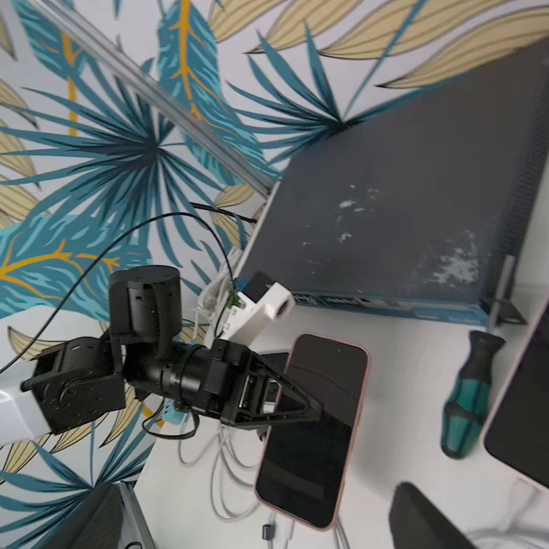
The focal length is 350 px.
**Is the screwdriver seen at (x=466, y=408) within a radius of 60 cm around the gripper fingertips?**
yes

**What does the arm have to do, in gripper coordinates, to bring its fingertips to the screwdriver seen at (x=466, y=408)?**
right: 16.8 cm, down: 11.0 cm, forward: 15.4 cm

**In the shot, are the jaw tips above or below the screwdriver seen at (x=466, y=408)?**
below

